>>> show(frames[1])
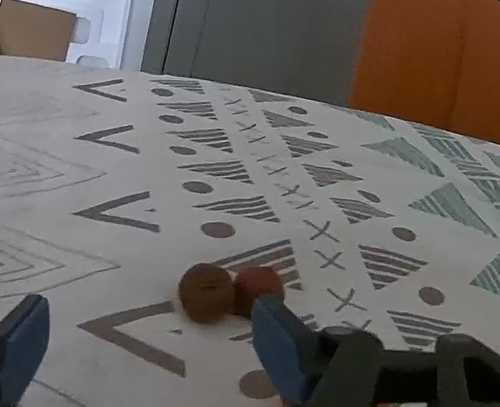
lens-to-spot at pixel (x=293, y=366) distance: 0.109 meters
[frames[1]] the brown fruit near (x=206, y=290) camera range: 0.232 meters
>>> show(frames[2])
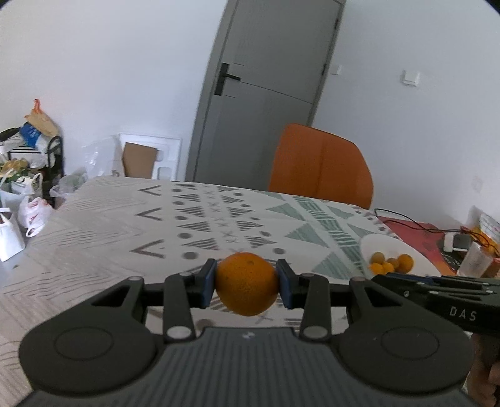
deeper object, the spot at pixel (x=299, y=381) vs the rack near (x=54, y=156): the rack near (x=54, y=156)
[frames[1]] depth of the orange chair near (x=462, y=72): 0.833 meters
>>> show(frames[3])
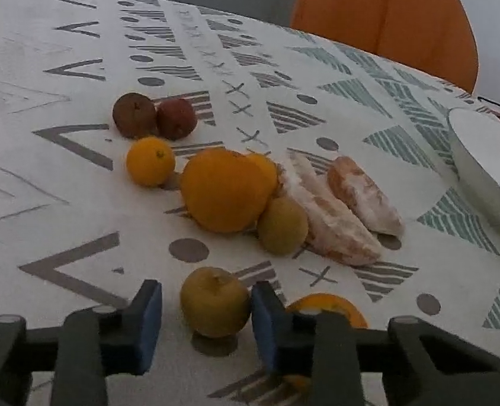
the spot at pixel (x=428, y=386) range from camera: 0.068 meters
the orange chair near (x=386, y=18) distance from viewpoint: 0.823 meters
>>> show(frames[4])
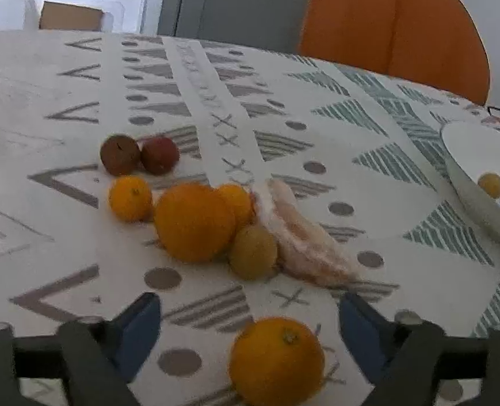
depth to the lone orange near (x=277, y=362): 0.146 meters
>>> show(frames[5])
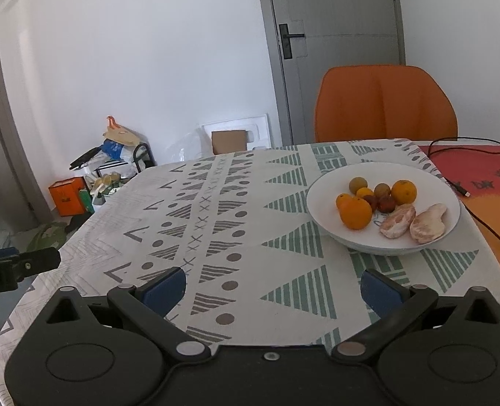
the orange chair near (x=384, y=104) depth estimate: 0.756 meters
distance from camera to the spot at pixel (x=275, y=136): 1.826 meters
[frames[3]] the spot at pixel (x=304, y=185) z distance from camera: 0.238 meters
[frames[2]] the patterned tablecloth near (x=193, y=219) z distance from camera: 0.355 meters
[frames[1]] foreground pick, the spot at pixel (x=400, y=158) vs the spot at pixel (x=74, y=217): the spot at pixel (x=74, y=217)
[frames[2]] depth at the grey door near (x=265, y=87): 1.509 meters
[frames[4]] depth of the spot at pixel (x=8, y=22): 1.248 meters
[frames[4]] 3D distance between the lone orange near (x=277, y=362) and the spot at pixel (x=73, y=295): 0.099 meters
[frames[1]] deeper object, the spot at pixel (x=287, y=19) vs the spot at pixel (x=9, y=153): the spot at pixel (x=287, y=19)
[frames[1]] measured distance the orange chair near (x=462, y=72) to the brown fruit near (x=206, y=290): 0.753 meters
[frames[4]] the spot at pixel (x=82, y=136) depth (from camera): 0.280 meters
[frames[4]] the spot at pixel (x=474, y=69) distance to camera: 0.815 meters
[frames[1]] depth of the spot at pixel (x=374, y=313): 0.276 meters
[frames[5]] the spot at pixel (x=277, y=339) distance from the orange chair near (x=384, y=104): 0.797 meters
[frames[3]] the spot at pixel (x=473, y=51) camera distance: 0.837 meters
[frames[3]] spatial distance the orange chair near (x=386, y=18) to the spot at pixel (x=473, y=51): 0.215 meters
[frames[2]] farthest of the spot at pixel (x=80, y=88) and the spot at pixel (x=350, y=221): the spot at pixel (x=80, y=88)
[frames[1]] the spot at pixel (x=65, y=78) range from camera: 0.414 meters
